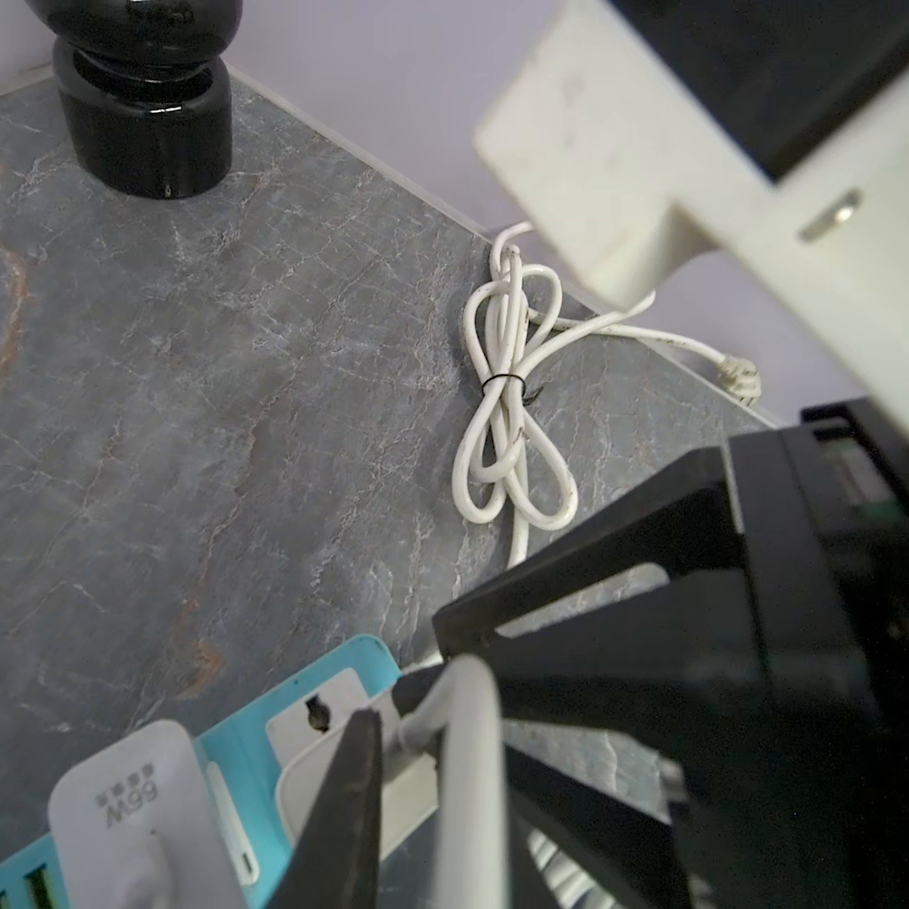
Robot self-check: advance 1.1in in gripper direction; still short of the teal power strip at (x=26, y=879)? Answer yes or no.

no

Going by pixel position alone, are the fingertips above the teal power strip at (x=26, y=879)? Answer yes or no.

yes

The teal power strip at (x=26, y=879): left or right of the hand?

left

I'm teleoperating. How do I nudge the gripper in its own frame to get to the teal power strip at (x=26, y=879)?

4.0in left / 2.8in down / 0.5in forward

